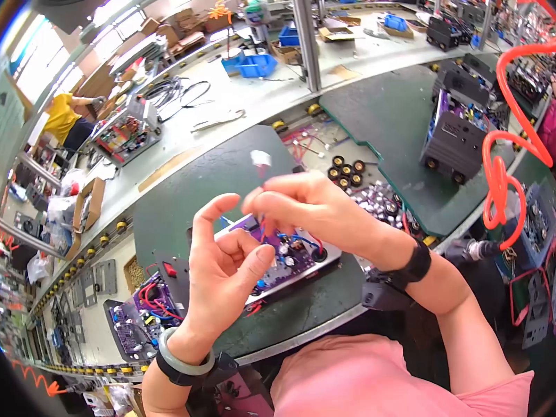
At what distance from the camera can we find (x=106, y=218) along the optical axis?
27.91 inches

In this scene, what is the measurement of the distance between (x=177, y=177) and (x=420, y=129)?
0.808 meters

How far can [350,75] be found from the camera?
26.37 inches

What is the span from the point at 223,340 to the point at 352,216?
45.7 centimetres

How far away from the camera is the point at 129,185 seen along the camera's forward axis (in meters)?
0.735

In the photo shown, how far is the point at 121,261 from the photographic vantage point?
713 mm

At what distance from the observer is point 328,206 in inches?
7.03

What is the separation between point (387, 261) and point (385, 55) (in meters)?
0.999

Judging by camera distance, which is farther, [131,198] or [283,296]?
[131,198]

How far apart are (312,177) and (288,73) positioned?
76.2cm

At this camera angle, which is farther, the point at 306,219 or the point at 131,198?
the point at 131,198

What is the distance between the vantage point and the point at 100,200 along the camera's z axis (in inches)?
28.47

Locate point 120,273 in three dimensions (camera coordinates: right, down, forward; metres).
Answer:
(-0.678, 0.278, 0.694)

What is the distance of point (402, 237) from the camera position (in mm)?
189

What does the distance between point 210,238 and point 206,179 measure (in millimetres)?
466

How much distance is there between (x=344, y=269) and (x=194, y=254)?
35.0 centimetres

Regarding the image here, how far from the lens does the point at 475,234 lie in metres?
0.394

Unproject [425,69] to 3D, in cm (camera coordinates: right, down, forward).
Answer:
(66.9, -64.1, 64.5)

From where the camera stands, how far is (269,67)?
2.513 feet

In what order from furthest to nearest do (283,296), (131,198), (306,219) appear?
(131,198), (283,296), (306,219)

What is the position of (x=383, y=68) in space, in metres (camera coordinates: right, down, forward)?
(0.437, -0.592, 0.669)

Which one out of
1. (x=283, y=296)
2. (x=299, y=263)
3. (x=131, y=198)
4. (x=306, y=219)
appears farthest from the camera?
(x=131, y=198)
